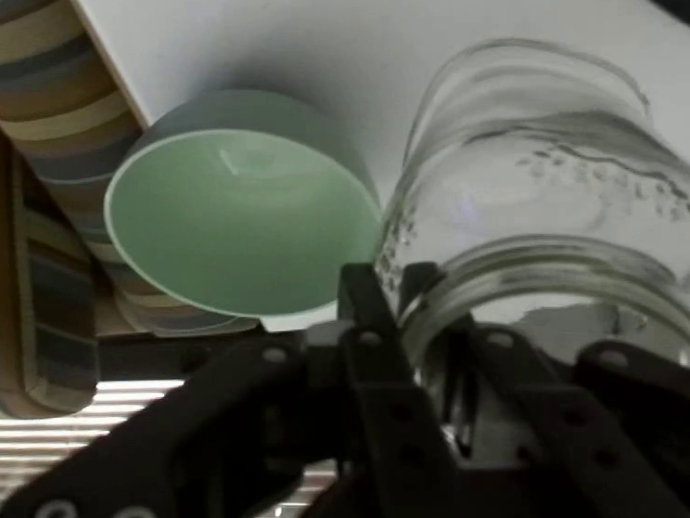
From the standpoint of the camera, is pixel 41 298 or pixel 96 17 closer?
pixel 96 17

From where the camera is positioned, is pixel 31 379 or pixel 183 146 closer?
pixel 183 146

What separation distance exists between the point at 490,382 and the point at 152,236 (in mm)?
316

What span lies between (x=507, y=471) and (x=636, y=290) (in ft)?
0.25

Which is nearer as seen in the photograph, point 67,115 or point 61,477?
point 61,477

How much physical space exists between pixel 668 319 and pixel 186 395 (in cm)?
11.0

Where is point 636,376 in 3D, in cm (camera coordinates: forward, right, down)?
(12.1, 4.9, 2.0)

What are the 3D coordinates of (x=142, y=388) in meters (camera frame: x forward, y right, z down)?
(1.164, -0.353, 0.226)

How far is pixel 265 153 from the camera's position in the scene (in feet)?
1.36

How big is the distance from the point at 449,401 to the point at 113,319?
25.18 inches

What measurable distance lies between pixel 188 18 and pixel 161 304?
392 millimetres

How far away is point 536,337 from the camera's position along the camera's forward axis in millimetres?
159

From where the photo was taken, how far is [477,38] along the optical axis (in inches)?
14.14

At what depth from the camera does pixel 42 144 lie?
1.596 feet

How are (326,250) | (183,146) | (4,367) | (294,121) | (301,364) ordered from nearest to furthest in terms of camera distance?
(301,364)
(294,121)
(183,146)
(326,250)
(4,367)

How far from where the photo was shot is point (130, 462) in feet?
0.30

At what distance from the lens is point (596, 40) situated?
14.13 inches

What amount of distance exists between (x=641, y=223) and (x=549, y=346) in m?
0.04

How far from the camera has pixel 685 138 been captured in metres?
0.41

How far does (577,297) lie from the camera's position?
0.16 m

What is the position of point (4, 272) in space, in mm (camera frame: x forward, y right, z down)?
(554, -290, 12)

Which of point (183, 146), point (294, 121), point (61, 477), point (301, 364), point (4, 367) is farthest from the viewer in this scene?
point (4, 367)

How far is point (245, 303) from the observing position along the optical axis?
0.44m
